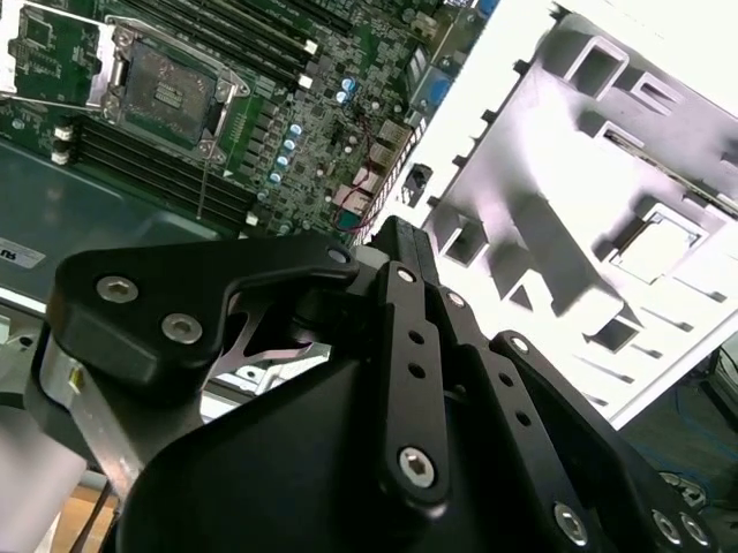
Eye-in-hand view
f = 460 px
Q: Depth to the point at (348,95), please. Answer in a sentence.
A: The estimated depth of the point at (348,95) from the camera is 0.322 metres.
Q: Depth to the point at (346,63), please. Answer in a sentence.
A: The estimated depth of the point at (346,63) from the camera is 0.312 metres.
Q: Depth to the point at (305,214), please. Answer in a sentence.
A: The estimated depth of the point at (305,214) from the camera is 0.372 metres.
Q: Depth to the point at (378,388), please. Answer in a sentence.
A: The estimated depth of the point at (378,388) from the camera is 0.078 metres.
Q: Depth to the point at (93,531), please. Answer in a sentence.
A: The estimated depth of the point at (93,531) from the camera is 0.491 metres.
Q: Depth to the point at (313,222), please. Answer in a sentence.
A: The estimated depth of the point at (313,222) from the camera is 0.376 metres.
